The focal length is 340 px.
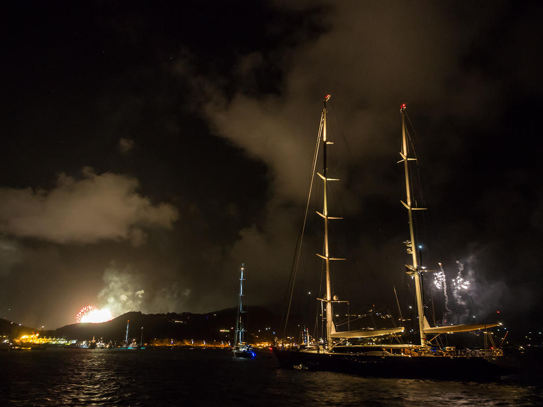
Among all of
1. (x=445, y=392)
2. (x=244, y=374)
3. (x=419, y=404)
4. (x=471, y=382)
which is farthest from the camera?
(x=244, y=374)

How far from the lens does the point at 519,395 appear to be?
3222 cm

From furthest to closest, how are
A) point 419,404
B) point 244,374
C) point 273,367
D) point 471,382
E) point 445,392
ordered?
point 273,367 → point 244,374 → point 471,382 → point 445,392 → point 419,404

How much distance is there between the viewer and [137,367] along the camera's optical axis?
236ft

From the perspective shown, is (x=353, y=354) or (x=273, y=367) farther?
(x=273, y=367)

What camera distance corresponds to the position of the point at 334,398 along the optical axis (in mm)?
28531

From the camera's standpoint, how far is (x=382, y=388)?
33.8 meters

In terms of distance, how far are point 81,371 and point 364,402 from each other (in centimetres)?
5508

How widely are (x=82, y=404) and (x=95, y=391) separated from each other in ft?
28.9

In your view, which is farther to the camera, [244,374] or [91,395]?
[244,374]

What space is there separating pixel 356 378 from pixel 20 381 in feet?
138

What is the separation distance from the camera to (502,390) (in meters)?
34.4

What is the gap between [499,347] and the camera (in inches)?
1613

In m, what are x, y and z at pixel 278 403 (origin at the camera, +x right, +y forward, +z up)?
(0.54, 27.59, -16.28)

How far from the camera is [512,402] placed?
28.1 m

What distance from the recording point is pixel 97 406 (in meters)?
26.5

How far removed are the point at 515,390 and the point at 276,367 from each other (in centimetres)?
4608

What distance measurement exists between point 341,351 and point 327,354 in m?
2.50

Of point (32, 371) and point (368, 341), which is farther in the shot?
point (368, 341)

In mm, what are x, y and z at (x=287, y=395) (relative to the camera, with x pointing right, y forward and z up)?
(1495, 31281, -17723)

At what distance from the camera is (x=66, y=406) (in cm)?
2627

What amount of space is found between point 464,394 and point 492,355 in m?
14.5

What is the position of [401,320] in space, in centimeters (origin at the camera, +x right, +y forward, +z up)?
(1548, 4041, -1403)
